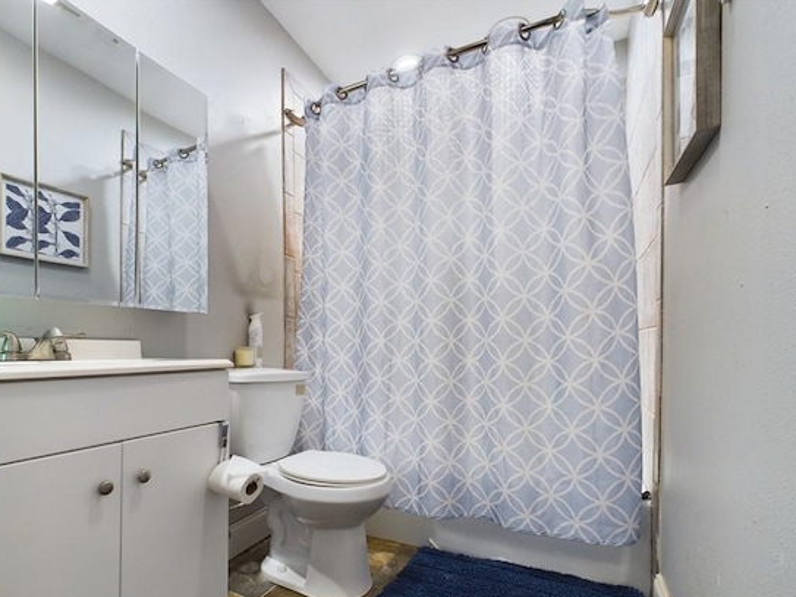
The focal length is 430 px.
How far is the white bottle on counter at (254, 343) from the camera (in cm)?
182.6
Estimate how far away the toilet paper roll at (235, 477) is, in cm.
109.7
